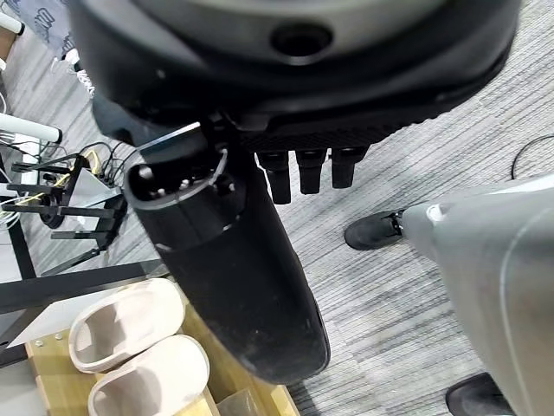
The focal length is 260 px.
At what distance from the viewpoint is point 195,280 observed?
0.240 feet

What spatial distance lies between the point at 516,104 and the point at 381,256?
38.4 centimetres

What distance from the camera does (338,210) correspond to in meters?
0.593

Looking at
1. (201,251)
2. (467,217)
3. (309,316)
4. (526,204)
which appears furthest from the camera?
(467,217)

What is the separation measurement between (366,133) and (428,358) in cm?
62.7

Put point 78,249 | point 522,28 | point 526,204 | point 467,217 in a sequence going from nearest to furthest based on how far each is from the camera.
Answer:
point 526,204
point 467,217
point 522,28
point 78,249

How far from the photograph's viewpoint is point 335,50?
4.4 centimetres

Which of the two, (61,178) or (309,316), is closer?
(309,316)

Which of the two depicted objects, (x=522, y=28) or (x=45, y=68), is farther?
(x=45, y=68)

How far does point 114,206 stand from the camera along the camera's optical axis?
0.809m

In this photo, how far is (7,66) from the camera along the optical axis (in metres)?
1.174

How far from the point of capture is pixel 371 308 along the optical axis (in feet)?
1.860

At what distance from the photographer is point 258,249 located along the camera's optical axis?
2.87 inches

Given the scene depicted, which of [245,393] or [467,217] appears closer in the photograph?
[467,217]

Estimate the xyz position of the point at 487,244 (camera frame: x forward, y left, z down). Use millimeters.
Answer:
(134, -109, 15)

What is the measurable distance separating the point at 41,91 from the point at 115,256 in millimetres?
777

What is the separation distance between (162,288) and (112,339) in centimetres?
10.8

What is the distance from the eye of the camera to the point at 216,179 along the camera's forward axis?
0.061m

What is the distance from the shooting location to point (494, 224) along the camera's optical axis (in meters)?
0.134

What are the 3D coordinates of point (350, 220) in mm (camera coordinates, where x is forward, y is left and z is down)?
(583, -167, 12)

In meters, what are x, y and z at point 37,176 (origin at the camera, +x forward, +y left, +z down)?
(0.951, 0.874, -0.141)

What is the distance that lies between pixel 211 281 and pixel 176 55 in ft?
0.176

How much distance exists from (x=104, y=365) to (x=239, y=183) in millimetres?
446
